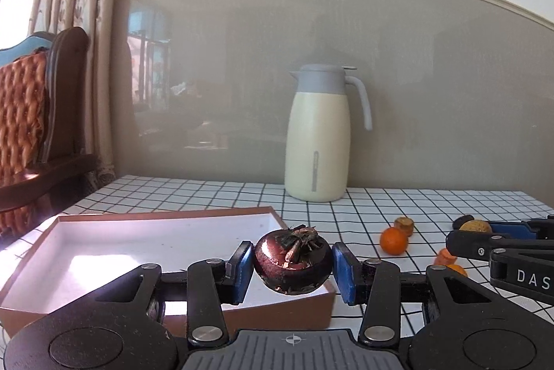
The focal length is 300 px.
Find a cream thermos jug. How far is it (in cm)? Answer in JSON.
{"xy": [318, 130], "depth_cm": 54.9}
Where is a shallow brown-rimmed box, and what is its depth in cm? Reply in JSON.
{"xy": [81, 253], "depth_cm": 31.6}
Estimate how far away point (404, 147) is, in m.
0.69
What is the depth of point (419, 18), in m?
0.61
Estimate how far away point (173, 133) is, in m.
0.69
